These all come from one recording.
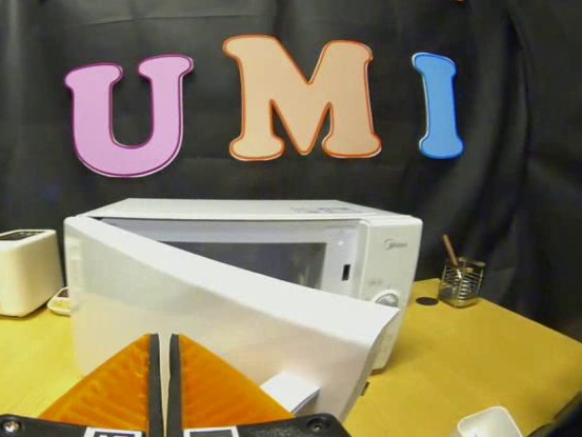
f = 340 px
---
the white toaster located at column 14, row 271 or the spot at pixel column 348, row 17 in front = white toaster located at column 14, row 271
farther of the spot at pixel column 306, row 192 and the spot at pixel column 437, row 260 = spot at pixel column 437, row 260
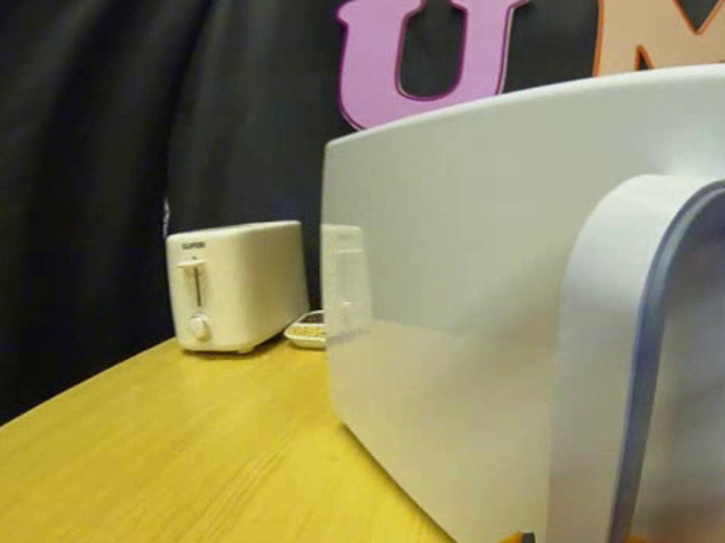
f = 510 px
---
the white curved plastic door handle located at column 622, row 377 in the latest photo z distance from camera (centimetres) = 7.7
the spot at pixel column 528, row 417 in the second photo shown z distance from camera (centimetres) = 14.2
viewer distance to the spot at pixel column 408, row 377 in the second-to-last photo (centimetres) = 41.2
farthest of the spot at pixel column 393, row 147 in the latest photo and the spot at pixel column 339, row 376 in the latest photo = spot at pixel column 339, row 376 in the latest photo
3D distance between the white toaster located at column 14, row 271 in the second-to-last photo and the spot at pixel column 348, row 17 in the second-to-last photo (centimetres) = 93.4
